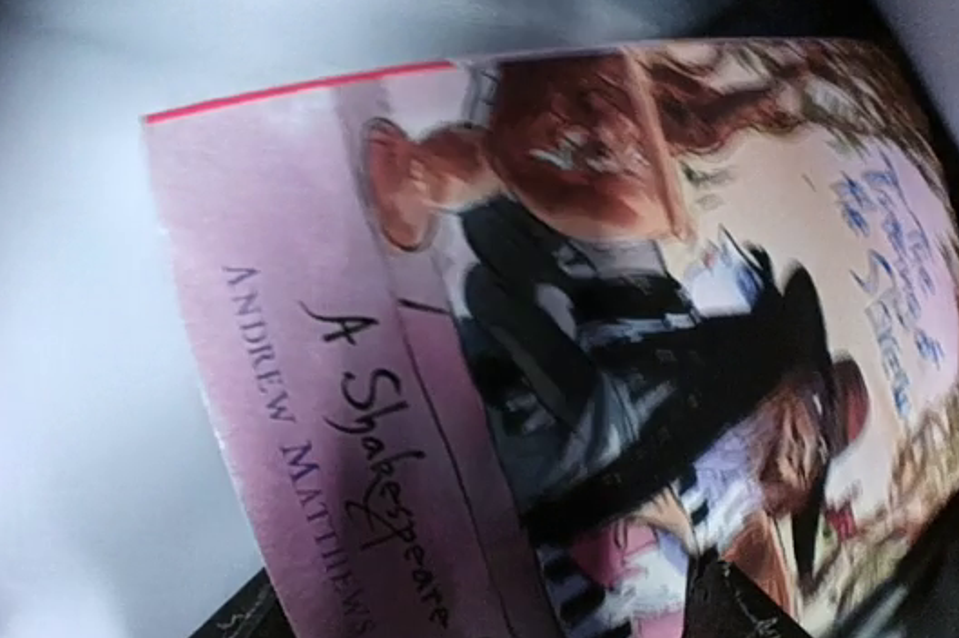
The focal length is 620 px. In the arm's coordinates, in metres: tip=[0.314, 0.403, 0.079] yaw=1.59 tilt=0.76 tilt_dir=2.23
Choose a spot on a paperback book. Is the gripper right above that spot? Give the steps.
Paperback book: at (624, 341)
Where the gripper would land: (500, 602)
Gap right in the picture ≈ 0.021 m
Gap up in the picture ≈ 0.044 m
Picture right, in the arm's axes = (cos(yaw), sin(yaw)) = (cos(1.59), sin(1.59)) = (-0.019, 1.000)
Picture up, in the arm's axes = (-sin(yaw), cos(yaw)) = (-1.000, -0.019)
Move = gap right × picture right + gap up × picture up = 0.021 × (-0.019, 1.000) + 0.044 × (-1.000, -0.019) = (-0.044, 0.020) m
Target = tip + move = (0.314, 0.403) + (-0.044, 0.020) = (0.270, 0.423) m
Distance to move = √((-0.044)² + 0.020²) = 0.048 m
Lined up (within 0.02 m)? 0.048 ≥ 0.02, so no
